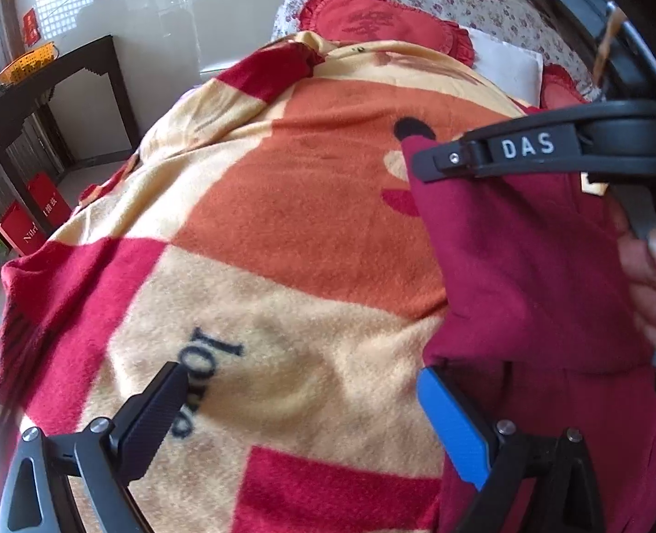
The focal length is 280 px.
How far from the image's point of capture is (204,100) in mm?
215

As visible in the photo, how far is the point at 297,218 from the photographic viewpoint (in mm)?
159

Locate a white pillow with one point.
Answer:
[505,62]

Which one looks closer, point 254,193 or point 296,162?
point 254,193

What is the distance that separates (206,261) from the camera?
13.7cm

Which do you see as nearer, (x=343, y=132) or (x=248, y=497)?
(x=248, y=497)

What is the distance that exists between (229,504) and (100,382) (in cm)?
8.2

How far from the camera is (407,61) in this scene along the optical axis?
0.292m

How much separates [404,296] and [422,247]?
1.46 inches

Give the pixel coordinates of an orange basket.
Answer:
(29, 60)

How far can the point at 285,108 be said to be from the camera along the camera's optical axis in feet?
0.736

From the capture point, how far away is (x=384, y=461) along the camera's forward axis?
100mm

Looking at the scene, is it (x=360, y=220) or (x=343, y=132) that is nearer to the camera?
(x=360, y=220)

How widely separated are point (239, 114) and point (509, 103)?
333 mm

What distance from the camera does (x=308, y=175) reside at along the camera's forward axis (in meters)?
0.180

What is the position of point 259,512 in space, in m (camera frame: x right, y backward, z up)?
(-0.025, -0.080, -0.100)

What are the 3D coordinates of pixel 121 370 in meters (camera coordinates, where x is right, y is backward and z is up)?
(-0.095, -0.099, -0.048)

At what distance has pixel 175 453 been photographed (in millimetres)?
87

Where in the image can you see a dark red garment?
(529, 265)
